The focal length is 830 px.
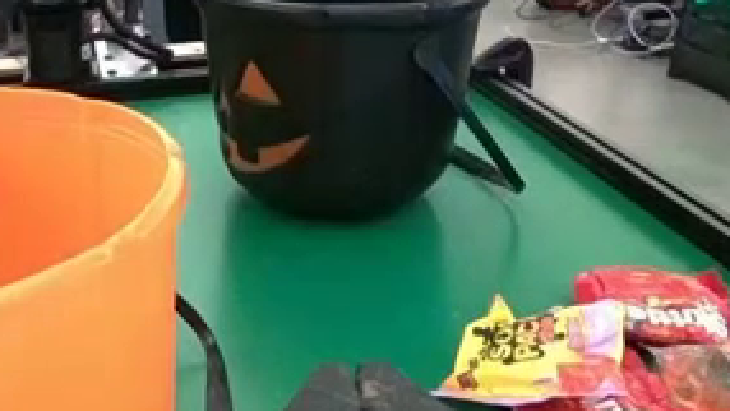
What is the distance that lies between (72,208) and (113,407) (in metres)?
0.114

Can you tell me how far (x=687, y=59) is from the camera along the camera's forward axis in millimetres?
3835

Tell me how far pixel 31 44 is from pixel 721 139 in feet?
9.819

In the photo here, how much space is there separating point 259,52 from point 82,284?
293 millimetres

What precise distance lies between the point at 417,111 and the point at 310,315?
143 mm

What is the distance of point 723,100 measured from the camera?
3.643 meters

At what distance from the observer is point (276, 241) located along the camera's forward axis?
0.501 metres

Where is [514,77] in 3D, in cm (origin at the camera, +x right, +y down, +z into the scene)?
(13.1, -11.3, 77.7)

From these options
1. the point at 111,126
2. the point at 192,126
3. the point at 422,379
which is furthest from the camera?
the point at 192,126

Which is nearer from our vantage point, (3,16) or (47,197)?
(47,197)

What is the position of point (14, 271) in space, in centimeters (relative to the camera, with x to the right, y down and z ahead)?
(-14.9, 2.8, 33.4)

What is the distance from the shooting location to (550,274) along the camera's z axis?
1.559 ft

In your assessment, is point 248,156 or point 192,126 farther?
point 192,126

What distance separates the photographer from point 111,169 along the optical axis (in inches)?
11.75

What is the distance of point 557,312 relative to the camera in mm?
382

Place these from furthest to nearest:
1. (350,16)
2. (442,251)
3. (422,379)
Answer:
(442,251) → (350,16) → (422,379)

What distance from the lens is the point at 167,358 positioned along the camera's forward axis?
0.844 feet

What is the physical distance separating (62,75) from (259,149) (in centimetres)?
29.4

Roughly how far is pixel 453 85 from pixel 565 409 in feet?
0.724

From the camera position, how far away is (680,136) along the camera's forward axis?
10.682ft

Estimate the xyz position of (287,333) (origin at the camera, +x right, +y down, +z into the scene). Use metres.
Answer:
(-0.040, 0.064, 0.411)

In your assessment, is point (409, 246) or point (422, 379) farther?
point (409, 246)

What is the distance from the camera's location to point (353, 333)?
1.356ft
